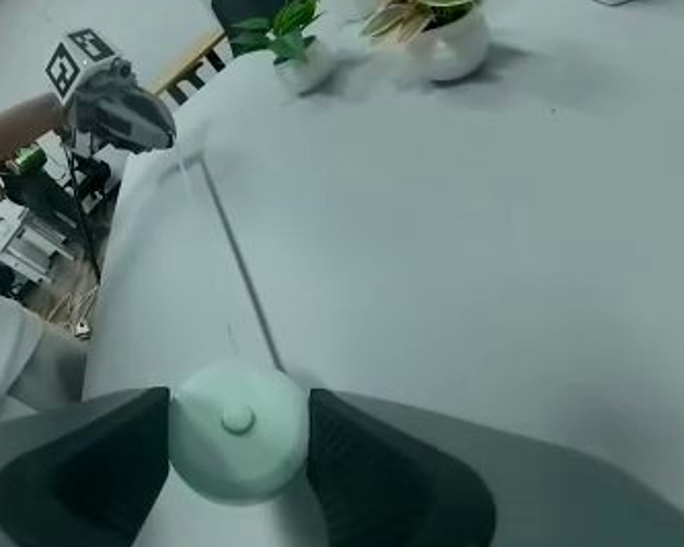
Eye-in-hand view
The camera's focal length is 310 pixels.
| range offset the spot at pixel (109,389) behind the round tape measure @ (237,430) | 87 mm. |
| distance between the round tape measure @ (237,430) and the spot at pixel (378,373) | 60 mm. |
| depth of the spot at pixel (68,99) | 233 mm. |
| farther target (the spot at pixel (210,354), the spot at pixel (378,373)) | The spot at pixel (210,354). |
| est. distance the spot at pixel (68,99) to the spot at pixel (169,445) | 395 mm. |
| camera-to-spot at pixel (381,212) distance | 175 mm. |
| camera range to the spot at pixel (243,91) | 424 mm. |
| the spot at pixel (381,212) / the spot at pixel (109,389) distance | 227 mm. |
